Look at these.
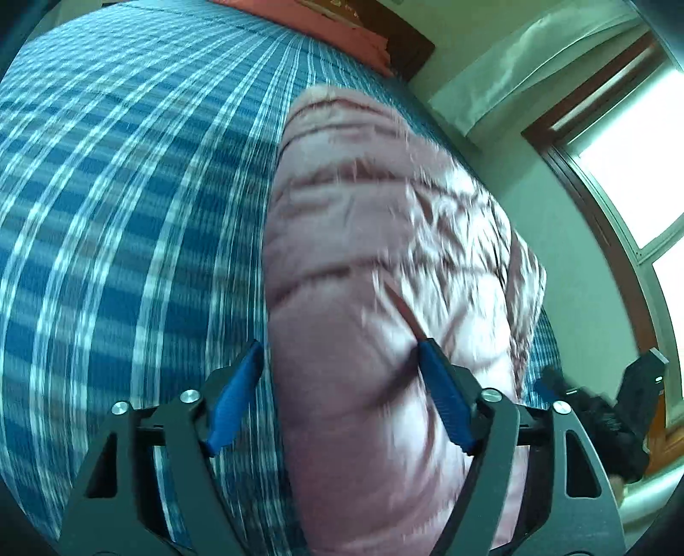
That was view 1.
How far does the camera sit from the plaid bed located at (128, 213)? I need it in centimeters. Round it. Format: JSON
{"answer_cm": 13}
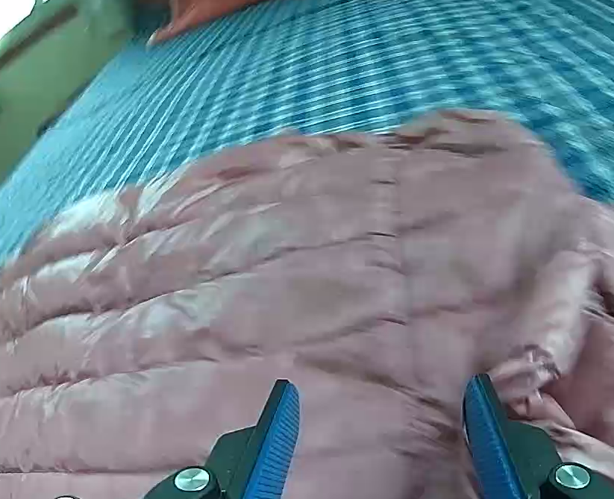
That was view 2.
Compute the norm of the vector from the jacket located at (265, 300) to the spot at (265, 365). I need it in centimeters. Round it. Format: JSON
{"answer_cm": 4}
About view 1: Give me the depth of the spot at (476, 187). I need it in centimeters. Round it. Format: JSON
{"answer_cm": 18}
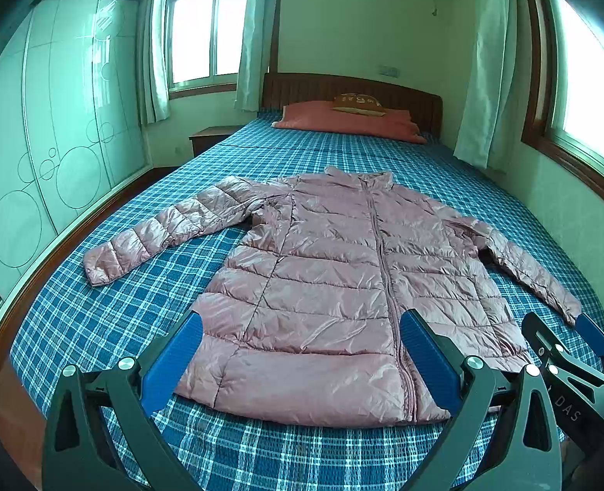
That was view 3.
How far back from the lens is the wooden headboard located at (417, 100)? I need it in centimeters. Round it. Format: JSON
{"answer_cm": 153}
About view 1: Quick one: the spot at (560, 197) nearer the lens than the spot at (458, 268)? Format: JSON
{"answer": false}
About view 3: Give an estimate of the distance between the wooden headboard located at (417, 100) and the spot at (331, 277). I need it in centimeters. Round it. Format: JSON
{"answer_cm": 191}
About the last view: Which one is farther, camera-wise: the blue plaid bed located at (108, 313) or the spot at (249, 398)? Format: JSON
{"answer": "blue plaid bed located at (108, 313)"}
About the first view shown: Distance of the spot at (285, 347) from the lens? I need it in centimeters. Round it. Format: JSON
{"answer_cm": 11}
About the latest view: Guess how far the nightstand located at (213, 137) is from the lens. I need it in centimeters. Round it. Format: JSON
{"answer_cm": 163}
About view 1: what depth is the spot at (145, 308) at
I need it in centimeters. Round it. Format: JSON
{"answer_cm": 12}
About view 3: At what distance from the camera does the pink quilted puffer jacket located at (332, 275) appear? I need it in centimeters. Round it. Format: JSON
{"answer_cm": 37}
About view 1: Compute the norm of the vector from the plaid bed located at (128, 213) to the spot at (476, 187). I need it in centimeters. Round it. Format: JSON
{"answer_cm": 25}
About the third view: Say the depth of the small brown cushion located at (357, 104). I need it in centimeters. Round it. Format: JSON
{"answer_cm": 136}
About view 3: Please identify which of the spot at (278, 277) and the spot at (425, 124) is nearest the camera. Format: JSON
{"answer": "spot at (278, 277)"}
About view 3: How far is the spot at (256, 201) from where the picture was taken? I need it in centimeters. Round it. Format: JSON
{"answer_cm": 50}
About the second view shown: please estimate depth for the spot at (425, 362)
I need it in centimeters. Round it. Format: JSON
{"answer_cm": 18}
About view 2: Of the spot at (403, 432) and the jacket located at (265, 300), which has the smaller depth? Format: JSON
{"answer": "spot at (403, 432)"}
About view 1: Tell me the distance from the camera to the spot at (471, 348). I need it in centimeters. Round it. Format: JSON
{"answer_cm": 12}
